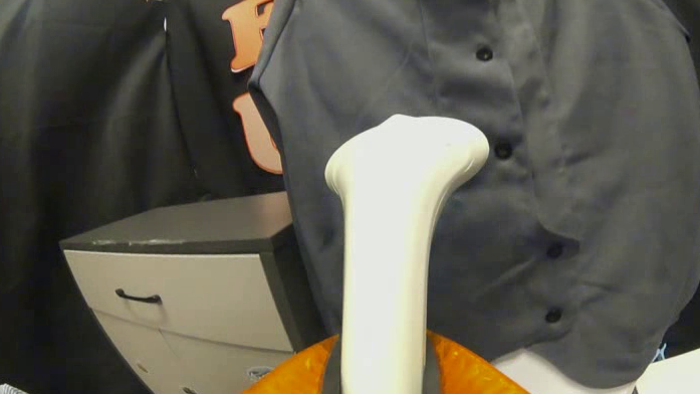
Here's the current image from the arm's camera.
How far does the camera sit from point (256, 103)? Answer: 31.8 cm
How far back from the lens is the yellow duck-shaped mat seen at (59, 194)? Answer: This image doesn't seem to have a yellow duck-shaped mat in it.
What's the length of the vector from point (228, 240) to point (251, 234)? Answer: 2.8 cm
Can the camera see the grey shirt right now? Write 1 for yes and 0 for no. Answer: 1
